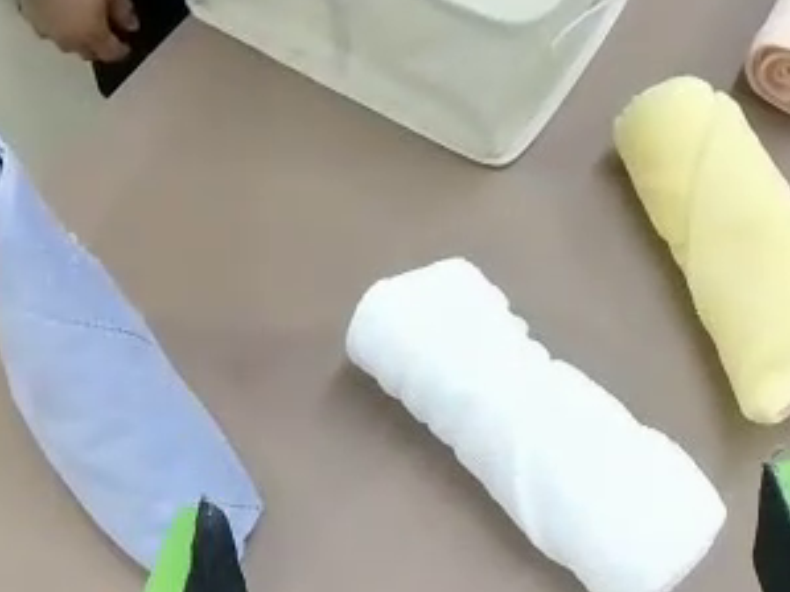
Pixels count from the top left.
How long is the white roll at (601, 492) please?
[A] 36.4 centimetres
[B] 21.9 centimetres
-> B
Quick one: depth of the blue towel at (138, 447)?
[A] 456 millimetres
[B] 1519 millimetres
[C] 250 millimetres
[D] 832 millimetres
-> A
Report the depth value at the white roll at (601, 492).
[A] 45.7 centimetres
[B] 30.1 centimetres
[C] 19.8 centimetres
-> A
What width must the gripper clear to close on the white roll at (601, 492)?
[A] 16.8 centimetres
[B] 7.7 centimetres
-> B
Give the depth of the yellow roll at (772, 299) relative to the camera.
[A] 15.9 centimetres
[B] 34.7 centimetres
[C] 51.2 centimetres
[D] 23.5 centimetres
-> C
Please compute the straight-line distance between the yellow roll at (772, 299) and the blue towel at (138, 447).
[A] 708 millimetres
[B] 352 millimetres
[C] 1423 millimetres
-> B
